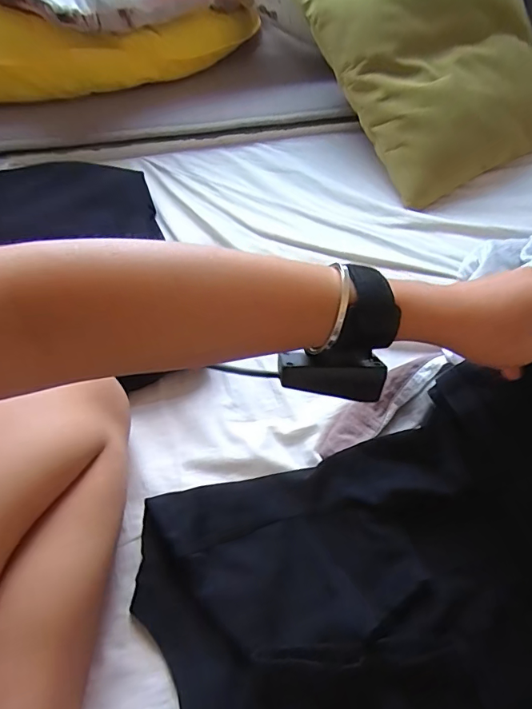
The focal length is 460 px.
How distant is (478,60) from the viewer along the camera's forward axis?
0.719 metres

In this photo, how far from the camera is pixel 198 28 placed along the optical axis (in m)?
0.798

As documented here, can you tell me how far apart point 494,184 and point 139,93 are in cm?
63.8

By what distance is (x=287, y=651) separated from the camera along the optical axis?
0.374 metres

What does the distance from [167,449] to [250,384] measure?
0.115 m

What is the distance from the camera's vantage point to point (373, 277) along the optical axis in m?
0.254

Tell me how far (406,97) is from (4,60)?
0.616 meters

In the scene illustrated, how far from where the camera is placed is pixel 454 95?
699 mm

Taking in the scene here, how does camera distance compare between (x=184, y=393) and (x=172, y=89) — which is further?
(x=172, y=89)

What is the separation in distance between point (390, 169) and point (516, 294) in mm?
511

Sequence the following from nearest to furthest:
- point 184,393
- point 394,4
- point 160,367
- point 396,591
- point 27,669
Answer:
point 160,367
point 27,669
point 396,591
point 184,393
point 394,4

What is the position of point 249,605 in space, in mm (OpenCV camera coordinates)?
(-13, 216, 399)

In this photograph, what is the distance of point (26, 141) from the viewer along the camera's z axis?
0.749 metres

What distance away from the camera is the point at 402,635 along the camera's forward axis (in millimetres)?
388

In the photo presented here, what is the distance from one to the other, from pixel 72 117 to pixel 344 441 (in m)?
0.684

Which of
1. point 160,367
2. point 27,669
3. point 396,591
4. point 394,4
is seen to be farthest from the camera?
point 394,4

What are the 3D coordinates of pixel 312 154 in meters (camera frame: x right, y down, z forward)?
(0.082, -0.347, 0.782)

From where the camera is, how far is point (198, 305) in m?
0.220

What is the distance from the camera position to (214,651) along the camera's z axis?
0.379 metres

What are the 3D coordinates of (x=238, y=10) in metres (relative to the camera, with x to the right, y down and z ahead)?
(-0.049, -0.631, 0.833)

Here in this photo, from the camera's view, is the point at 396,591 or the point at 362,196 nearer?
the point at 396,591

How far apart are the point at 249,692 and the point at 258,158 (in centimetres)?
73.0

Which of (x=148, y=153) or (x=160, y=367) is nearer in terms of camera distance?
(x=160, y=367)
